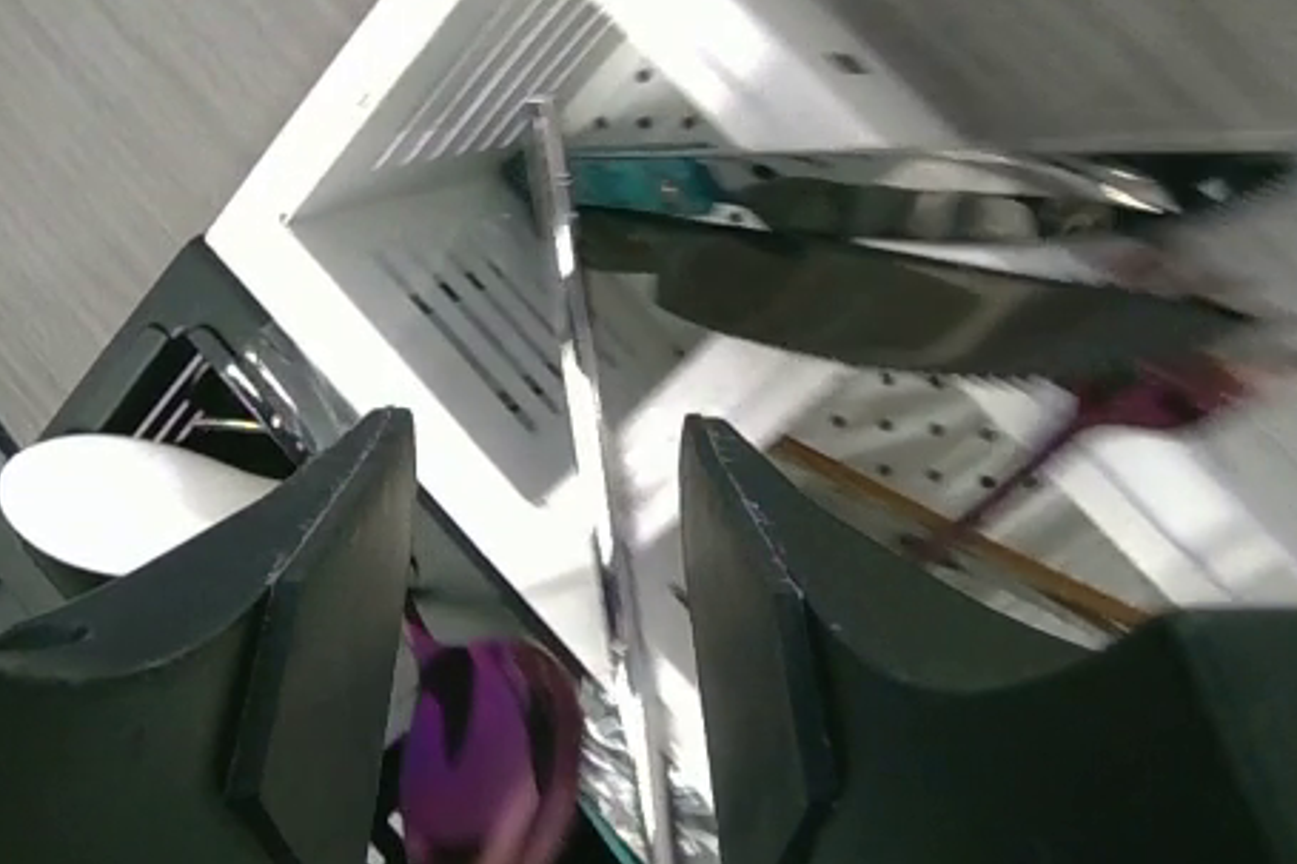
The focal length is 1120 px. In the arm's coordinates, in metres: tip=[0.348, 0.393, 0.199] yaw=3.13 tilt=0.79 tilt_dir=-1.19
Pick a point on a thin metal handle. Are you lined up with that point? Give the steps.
Thin metal handle: at (571, 326)
Spot straight below the gripper: (780, 264)
Gap right in the image ≈ -0.013 m
Gap up in the image ≈ 0.005 m (measured in the arm's xy plane; from this camera angle, the point appears below the landing spot)
Image right, in the arm's axes = (cos(yaw), sin(yaw)) = (cos(3.13), sin(3.13)) = (-1.000, 0.012)
Image up, in the arm's axes = (-sin(yaw), cos(yaw)) = (-0.012, -1.000)
Move = gap right · image right + gap up · image up = -0.013 · (-1.000, 0.012) + 0.005 · (-0.012, -1.000) = (0.013, -0.005) m
Target = tip + move = (0.348, 0.393) + (0.013, -0.005) = (0.361, 0.388) m
Distance to move = √(0.013² + (-0.005)²) = 0.014 m
Lined up (within 0.02 m)? 0.014 < 0.02, so yes
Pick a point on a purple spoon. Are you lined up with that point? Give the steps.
Purple spoon: at (488, 751)
Spot straight below the gripper: (780, 264)
Gap right in the image ≈ -0.013 m
Gap up in the image ≈ -0.056 m
Image right, in the arm's axes = (cos(yaw), sin(yaw)) = (cos(3.13), sin(3.13)) = (-1.000, 0.012)
Image up, in the arm's axes = (-sin(yaw), cos(yaw)) = (-0.012, -1.000)
Move = gap right · image right + gap up · image up = -0.013 · (-1.000, 0.012) + (-0.056) · (-0.012, -1.000) = (0.014, 0.056) m
Target = tip + move = (0.348, 0.393) + (0.014, 0.056) = (0.362, 0.449) m
Distance to move = √(0.014² + 0.056²) = 0.058 m
Lined up (within 0.02 m)? 0.058 ≥ 0.02, so no
